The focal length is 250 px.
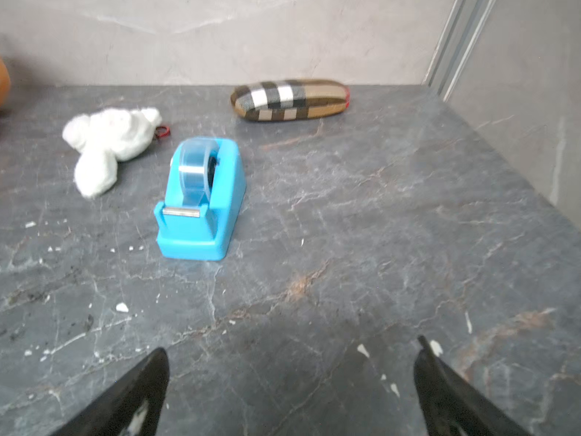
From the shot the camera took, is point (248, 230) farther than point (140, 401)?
Yes

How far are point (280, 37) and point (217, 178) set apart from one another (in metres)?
0.288

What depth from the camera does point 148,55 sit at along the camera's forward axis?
0.376m

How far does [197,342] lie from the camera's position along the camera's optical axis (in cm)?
15.7

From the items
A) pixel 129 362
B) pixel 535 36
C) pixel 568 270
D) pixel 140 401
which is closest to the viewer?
pixel 140 401

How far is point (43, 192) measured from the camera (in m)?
0.236

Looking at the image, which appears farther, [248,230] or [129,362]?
[248,230]

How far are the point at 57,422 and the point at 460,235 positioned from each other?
0.976 feet

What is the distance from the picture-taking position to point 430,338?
6.36 inches

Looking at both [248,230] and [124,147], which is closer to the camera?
[248,230]

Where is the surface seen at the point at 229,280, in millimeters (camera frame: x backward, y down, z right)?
(-184, 43, -45)

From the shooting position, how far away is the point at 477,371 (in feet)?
0.493

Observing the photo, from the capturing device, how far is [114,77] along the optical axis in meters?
0.393

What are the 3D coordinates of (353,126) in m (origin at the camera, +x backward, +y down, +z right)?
(-0.333, -0.116, 0.085)

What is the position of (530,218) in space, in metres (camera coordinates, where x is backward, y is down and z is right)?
(-0.232, 0.001, 0.234)

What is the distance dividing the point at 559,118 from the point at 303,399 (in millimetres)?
406

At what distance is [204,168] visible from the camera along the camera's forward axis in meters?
0.190

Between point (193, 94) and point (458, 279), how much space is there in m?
0.411

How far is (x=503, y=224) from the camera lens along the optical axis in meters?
0.226

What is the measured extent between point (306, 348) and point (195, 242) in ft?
0.341

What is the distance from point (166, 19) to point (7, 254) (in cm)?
33.0

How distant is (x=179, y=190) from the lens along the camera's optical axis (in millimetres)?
196

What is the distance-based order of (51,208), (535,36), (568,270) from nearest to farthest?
(568,270) → (51,208) → (535,36)
